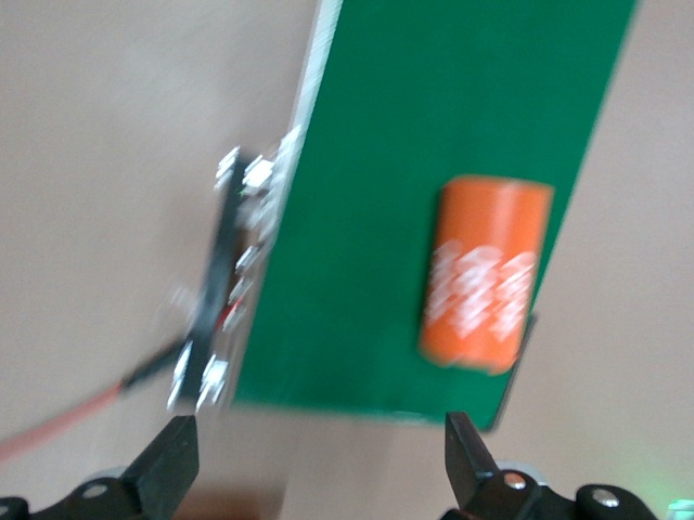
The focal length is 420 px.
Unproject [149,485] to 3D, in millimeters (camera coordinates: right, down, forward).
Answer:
(-55, 61, 115)

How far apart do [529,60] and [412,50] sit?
6.0 cm

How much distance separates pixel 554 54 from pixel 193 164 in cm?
19.5

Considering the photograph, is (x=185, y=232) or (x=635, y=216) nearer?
(x=185, y=232)

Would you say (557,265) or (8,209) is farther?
(557,265)

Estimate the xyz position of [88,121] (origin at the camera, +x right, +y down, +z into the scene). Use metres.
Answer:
(-0.137, -0.075, 0.218)

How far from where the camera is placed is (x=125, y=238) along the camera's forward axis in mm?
235

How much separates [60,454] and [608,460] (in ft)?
1.414

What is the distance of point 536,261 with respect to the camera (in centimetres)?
22.3

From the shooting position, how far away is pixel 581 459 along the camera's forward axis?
366 mm

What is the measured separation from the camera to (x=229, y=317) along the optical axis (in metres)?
0.201

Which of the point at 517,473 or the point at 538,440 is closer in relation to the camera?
the point at 517,473

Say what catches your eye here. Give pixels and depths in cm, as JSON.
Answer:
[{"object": "orange cylinder", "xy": [483, 275], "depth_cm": 19.4}]

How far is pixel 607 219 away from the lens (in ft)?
1.045

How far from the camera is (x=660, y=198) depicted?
0.327 m

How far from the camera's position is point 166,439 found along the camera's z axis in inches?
5.14

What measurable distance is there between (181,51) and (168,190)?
74 mm

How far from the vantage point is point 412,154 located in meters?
0.195
